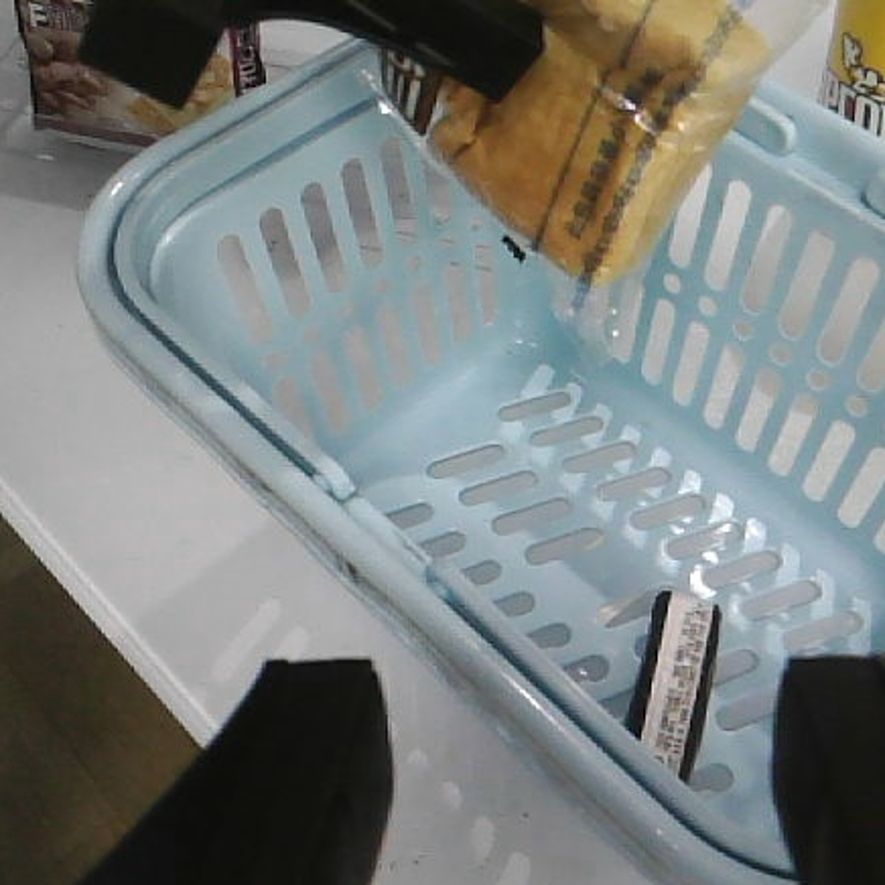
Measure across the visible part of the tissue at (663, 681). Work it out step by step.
True span ~ 2.7 cm
Endpoints: (638, 675), (711, 692)
Span in pixels = sqrt((711 - 638)**2 + (692 - 675)**2) = 75 px
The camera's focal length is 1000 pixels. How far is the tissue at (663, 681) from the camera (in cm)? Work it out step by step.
Distance from the camera = focal length * true span / span in pixels = 1000 * 2.7 / 75 = 36.0 cm
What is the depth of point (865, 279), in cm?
36.9
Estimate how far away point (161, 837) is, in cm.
8.2
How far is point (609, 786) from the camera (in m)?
0.222
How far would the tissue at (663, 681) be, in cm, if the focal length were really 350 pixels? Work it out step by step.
Distance from the camera = focal length * true span / span in pixels = 350 * 2.7 / 75 = 12.6 cm
